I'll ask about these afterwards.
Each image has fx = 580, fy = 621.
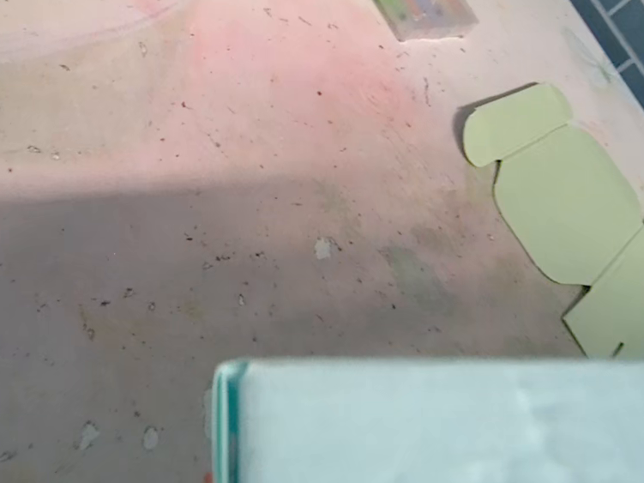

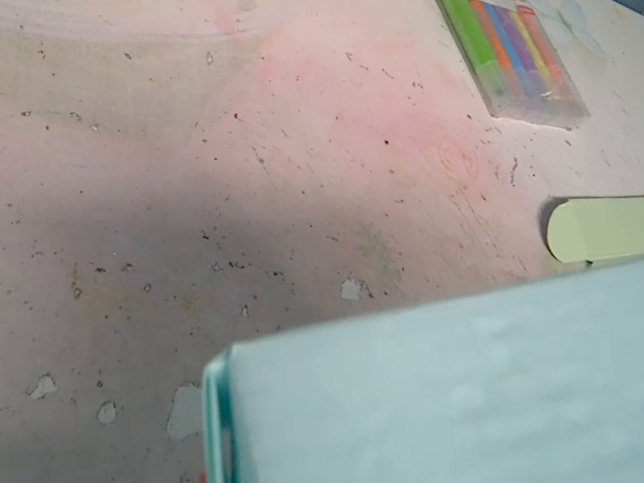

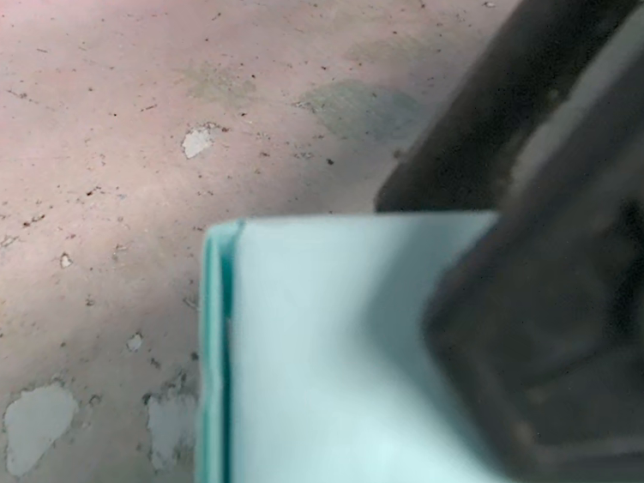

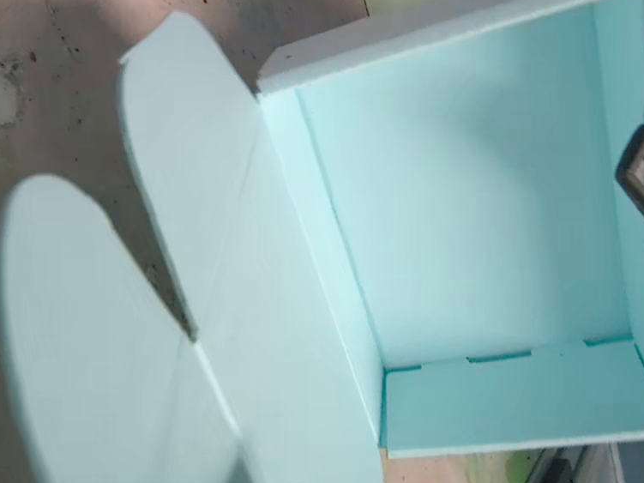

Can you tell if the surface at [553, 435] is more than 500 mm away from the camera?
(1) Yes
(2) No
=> 2
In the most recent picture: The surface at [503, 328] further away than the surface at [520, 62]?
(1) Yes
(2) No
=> 1
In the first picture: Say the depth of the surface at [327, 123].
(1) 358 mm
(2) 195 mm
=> 1
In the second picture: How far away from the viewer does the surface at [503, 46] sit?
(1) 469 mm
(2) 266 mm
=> 1
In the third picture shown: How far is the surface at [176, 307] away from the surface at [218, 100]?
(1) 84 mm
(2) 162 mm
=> 1
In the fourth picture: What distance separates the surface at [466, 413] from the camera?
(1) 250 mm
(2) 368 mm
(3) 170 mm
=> 1
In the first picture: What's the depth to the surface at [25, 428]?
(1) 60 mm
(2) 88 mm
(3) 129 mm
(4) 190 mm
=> 4
